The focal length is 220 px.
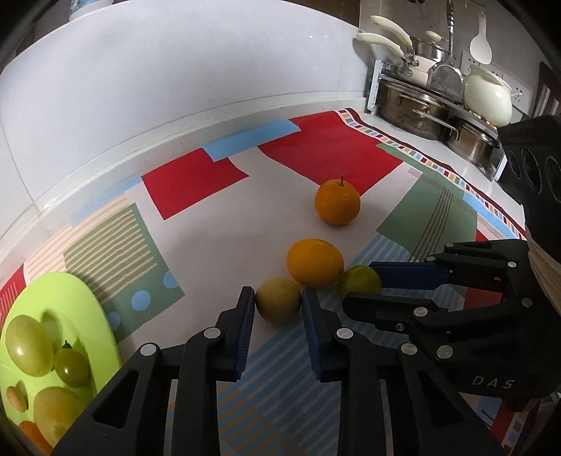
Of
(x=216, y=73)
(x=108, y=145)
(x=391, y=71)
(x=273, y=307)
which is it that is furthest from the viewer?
(x=391, y=71)

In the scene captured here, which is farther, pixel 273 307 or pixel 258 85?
pixel 258 85

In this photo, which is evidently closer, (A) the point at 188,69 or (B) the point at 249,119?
(A) the point at 188,69

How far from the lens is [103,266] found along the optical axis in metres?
0.145

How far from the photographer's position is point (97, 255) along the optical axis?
150 millimetres

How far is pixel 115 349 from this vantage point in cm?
8.7

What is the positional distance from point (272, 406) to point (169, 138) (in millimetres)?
286

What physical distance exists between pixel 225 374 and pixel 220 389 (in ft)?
0.168

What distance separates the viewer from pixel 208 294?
0.455 ft

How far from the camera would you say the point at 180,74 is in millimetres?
186

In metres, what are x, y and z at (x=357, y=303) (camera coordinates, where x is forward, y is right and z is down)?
(0.111, 0.045, 0.036)

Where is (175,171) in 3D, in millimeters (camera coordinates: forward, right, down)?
(222, -119, -78)

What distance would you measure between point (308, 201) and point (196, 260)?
118 millimetres

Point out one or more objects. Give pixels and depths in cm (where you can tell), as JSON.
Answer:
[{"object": "yellow-green lemon-like fruit", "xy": [278, 302], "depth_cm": 11.4}, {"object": "plain orange", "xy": [315, 261], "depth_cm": 12.7}, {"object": "lime-green plate", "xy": [70, 302]}, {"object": "rack", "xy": [373, 87], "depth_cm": 42.2}, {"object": "stemmed orange", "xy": [337, 205], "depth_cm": 16.8}, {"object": "colourful mat", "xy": [196, 182], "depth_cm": 21.8}]

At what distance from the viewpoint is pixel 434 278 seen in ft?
0.358

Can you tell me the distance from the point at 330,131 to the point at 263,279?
294 mm

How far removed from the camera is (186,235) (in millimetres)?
173

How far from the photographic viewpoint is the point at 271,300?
0.374ft
